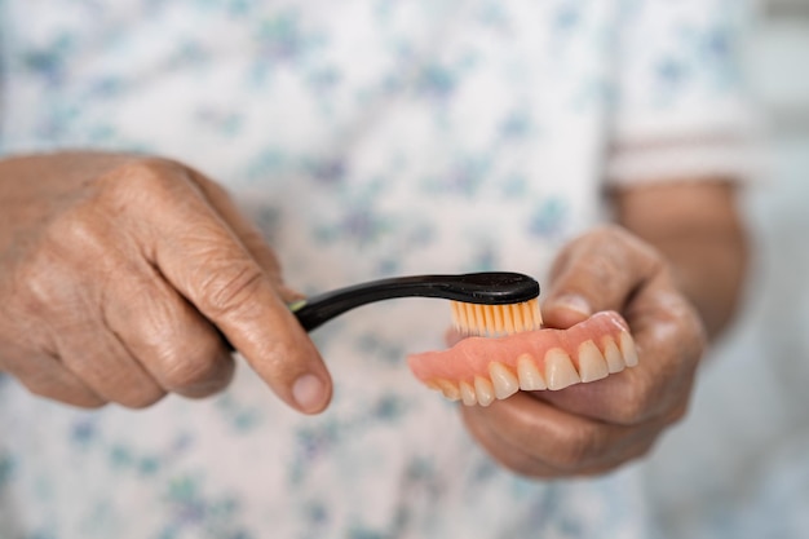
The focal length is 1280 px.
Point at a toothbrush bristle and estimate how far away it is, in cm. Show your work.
Position in the image: (495, 318)
Opposite edges: (452, 319), (540, 317)
Apparent span = sqrt((540 - 452)**2 + (319 - 317)**2) = 88 px
Physical span ~ 2.6 cm
Depth = focal length * physical span / apparent span = 1280 * 2.6 / 88 = 37.8 cm
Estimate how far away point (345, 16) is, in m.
0.552
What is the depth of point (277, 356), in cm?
38.1
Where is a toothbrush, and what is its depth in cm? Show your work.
Position in the image: (463, 292)
Opposite edges: (290, 305), (538, 300)
Apparent span = sqrt((538 - 290)**2 + (305 - 300)**2) = 248 px
Physical span ~ 7.3 cm
Depth = focal length * physical span / apparent span = 1280 * 7.3 / 248 = 37.7 cm
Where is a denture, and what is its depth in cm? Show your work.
Position in the image: (529, 361)
Opposite edges: (418, 376), (632, 343)
Apparent span = sqrt((632 - 418)**2 + (376 - 343)**2) = 217 px
Physical span ~ 6.2 cm
Depth = focal length * physical span / apparent span = 1280 * 6.2 / 217 = 36.6 cm
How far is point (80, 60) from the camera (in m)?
0.530
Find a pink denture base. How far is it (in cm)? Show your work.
Position in the image: (518, 348)
Opposite edges: (412, 371), (627, 327)
Apparent span = sqrt((627 - 412)**2 + (371 - 327)**2) = 219 px
Physical span ~ 6.3 cm
Depth = focal length * physical span / apparent span = 1280 * 6.3 / 219 = 36.8 cm
